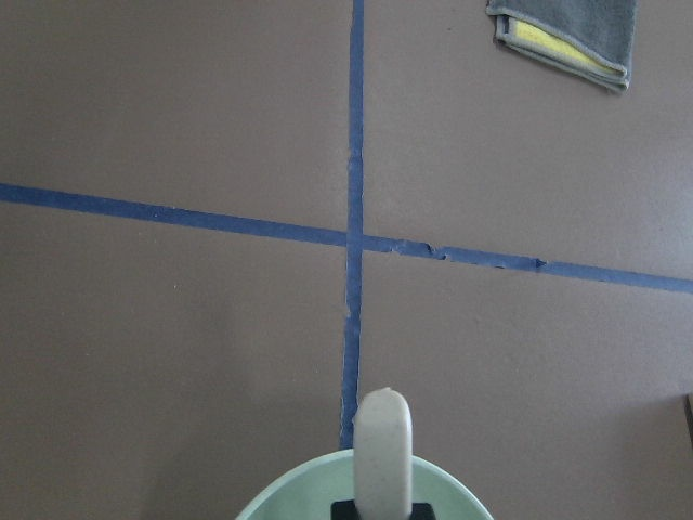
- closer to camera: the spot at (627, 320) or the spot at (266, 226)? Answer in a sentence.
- The spot at (266, 226) is closest.
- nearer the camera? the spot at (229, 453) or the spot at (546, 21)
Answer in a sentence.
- The spot at (229, 453) is closest.
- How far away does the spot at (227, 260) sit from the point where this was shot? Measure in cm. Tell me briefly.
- Close to 28.0 cm.
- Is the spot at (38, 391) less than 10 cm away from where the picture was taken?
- no
